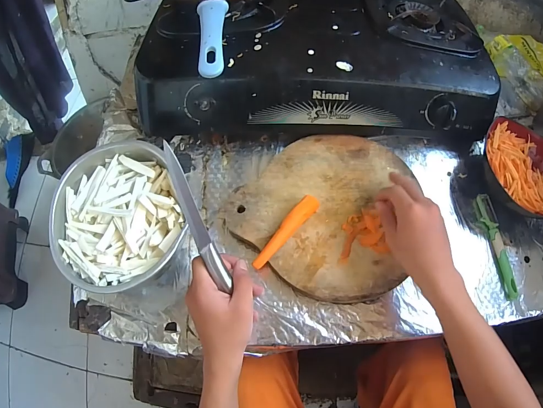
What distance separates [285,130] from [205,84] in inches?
5.79

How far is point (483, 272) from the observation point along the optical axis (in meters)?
0.409

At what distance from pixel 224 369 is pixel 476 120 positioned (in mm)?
513

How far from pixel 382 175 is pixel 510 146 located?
24.0 centimetres

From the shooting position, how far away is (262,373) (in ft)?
1.345

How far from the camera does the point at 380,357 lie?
554mm

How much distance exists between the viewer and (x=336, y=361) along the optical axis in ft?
2.968

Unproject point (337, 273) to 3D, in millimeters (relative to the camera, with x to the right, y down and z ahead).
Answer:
(79, 85, 402)

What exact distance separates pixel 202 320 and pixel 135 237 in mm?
128

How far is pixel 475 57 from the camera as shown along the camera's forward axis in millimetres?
462

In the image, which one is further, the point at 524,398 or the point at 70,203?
the point at 70,203

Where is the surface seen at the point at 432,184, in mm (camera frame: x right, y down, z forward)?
(244, -32, 476)

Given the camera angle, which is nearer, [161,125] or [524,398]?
[524,398]

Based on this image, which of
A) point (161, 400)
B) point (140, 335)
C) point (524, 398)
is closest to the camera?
point (524, 398)

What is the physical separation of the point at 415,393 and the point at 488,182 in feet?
1.125

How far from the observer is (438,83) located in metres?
0.432

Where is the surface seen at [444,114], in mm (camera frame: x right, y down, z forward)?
(248, -136, 438)

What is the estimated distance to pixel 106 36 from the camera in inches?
32.39

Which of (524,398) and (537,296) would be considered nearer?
(524,398)

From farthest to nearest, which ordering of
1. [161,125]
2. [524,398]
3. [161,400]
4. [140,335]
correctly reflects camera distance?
[161,400] > [161,125] > [140,335] > [524,398]

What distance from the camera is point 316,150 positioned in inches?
18.86

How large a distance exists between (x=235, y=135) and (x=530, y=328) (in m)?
1.162

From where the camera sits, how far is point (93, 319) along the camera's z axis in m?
0.397
